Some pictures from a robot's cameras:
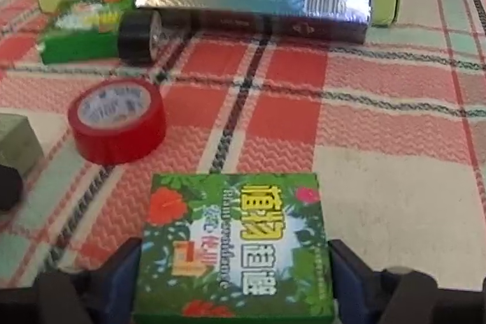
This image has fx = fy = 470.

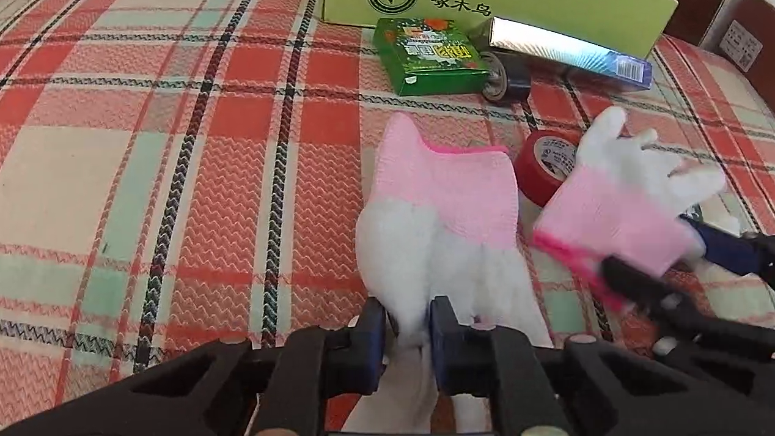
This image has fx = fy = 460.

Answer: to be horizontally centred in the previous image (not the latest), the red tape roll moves right.
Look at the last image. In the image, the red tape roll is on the right.
